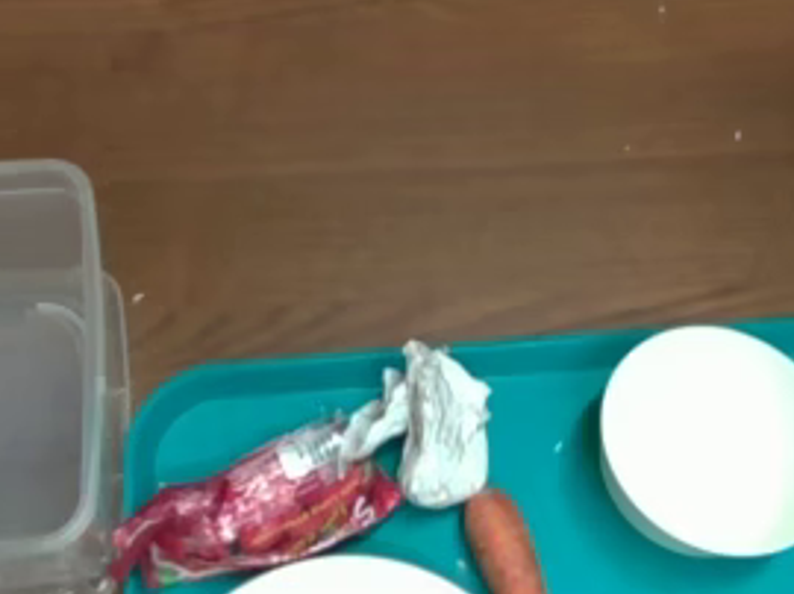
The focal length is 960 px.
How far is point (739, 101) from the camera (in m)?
0.62
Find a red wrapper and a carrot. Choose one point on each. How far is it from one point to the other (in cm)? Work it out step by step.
Red wrapper: pixel (292, 498), depth ≈ 46.3 cm
Carrot: pixel (495, 524), depth ≈ 45.9 cm
Gap in the image plane ≈ 9.8 cm
Depth gap = 46.3 - 45.9 = 0.4 cm
Distance = √(gap in the image plane² + depth gap²) = √(9.8² + 0.4²) = 9.8 cm
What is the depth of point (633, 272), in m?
0.56
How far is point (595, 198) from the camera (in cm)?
58.1
